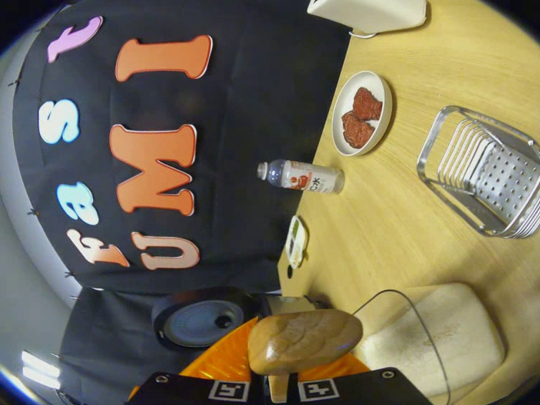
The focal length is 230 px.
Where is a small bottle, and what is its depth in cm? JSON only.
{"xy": [290, 174], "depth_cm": 46.9}
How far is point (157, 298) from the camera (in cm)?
103.9
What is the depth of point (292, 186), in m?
0.49
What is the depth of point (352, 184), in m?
0.48
